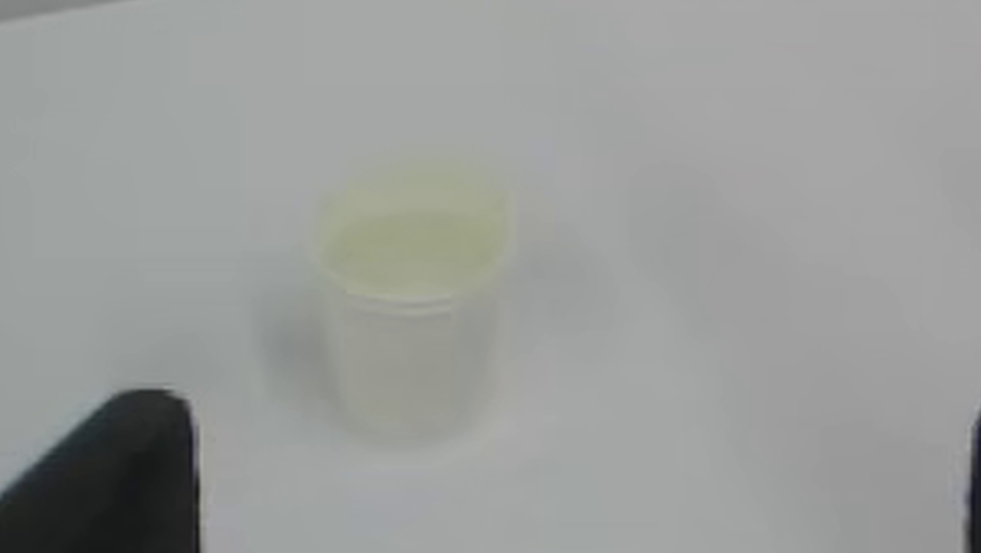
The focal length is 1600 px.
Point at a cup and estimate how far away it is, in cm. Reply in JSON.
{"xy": [413, 237], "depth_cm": 59.3}
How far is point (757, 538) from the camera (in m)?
0.540
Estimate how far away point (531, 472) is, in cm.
55.9
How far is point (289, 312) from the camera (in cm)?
61.7
